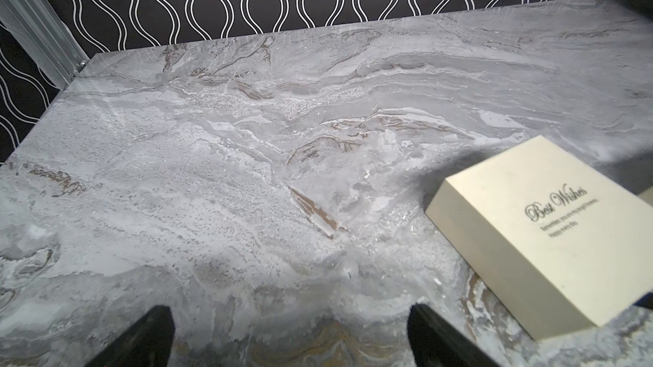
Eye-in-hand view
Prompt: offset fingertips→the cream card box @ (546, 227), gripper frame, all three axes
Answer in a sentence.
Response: Go 13.1 cm to the right, 0.9 cm up and 4.2 cm forward.

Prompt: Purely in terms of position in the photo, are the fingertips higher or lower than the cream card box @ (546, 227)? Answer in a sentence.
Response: In the photo, the fingertips appear lower than the cream card box @ (546, 227).

